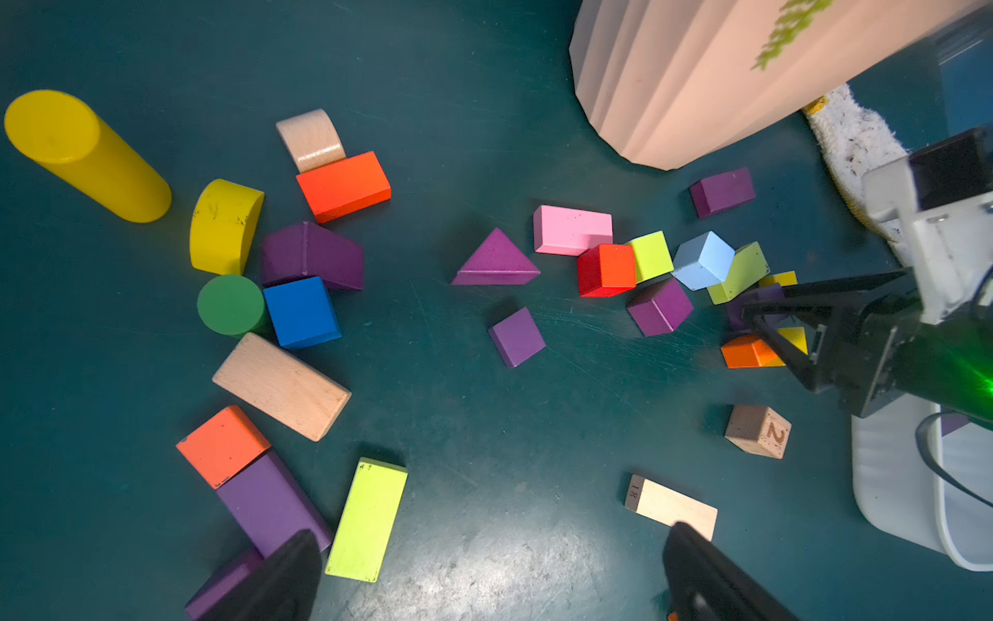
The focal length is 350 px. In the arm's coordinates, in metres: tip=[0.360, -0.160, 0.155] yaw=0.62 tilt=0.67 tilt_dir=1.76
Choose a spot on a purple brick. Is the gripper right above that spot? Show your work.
Purple brick: pixel (660, 307)
Spot straight below the gripper: (423, 448)
Offset right in the image ≈ 0.166 m
Offset up in the image ≈ 0.091 m
Image right, in the arm's axes = (cos(yaw), sin(yaw)) = (cos(0.62), sin(0.62)) = (0.814, 0.581)
Image up, in the arm's axes = (-sin(yaw), cos(yaw)) = (-0.581, 0.814)
Move = offset right × image right + offset up × image up = 0.166 × (0.814, 0.581) + 0.091 × (-0.581, 0.814) = (0.082, 0.171) m
New position = tip + move = (0.360, -0.160) + (0.082, 0.171) = (0.442, 0.011) m
Length of the move = √(0.082² + 0.171²) = 0.190 m
Lined up (within 0.02 m)? 0.190 ≥ 0.02, so no
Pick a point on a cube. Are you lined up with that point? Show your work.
Cube: pixel (701, 264)
Spot straight below the gripper: (423, 448)
Offset right in the image ≈ 0.204 m
Offset up in the image ≈ 0.124 m
Image right, in the arm's axes = (cos(yaw), sin(yaw)) = (cos(0.62), sin(0.62)) = (0.814, 0.581)
Image up, in the arm's axes = (-sin(yaw), cos(yaw)) = (-0.581, 0.814)
Move = offset right × image right + offset up × image up = 0.204 × (0.814, 0.581) + 0.124 × (-0.581, 0.814) = (0.094, 0.219) m
New position = tip + move = (0.360, -0.160) + (0.094, 0.219) = (0.454, 0.059) m
Length of the move = √(0.094² + 0.219²) = 0.238 m
Lined up (within 0.02 m)? 0.238 ≥ 0.02, so no
